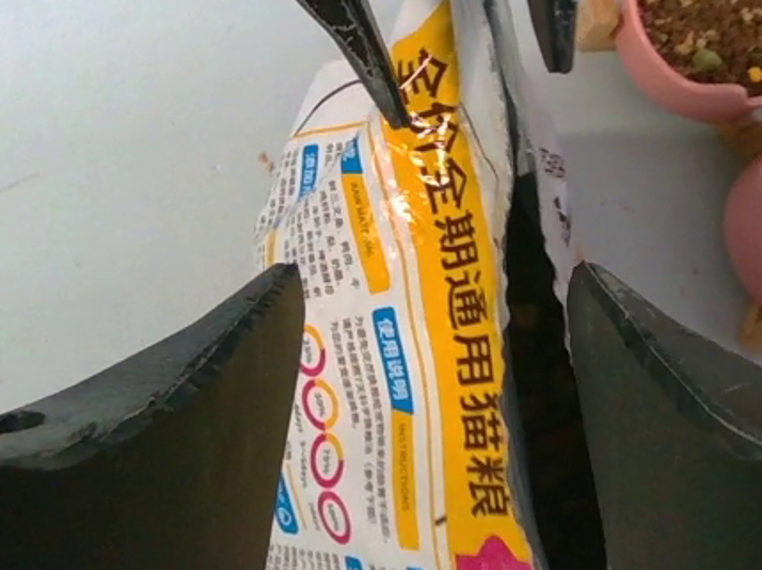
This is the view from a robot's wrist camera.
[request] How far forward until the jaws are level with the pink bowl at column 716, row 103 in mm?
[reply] Approximately 245 millimetres.
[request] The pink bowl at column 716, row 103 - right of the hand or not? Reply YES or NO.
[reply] YES.
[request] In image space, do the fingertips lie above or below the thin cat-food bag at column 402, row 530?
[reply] In the picture, the fingertips are above the thin cat-food bag at column 402, row 530.
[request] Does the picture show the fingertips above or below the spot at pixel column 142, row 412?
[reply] In the picture, the fingertips are above the spot at pixel column 142, row 412.
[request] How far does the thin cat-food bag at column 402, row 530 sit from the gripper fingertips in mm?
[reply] 119 millimetres from the fingertips.
